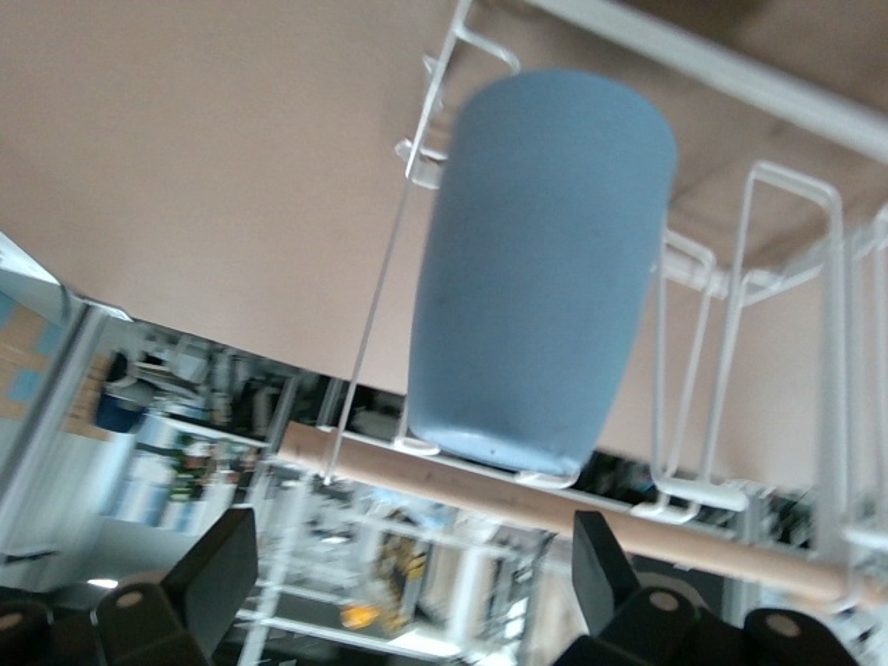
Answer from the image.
(1) What left/right and up/down correction puts the wooden dowel at pixel (472, 486) dead ahead of the jaws, in cm? Answer in a sentence.
Solution: Jog 1.9 cm right and 0.8 cm up.
(2) What left/right and up/down correction puts the cup holder at pixel (834, 361) dead ahead of the jaws, in cm? Answer in a sentence.
Solution: Jog 17.5 cm right and 4.7 cm up.
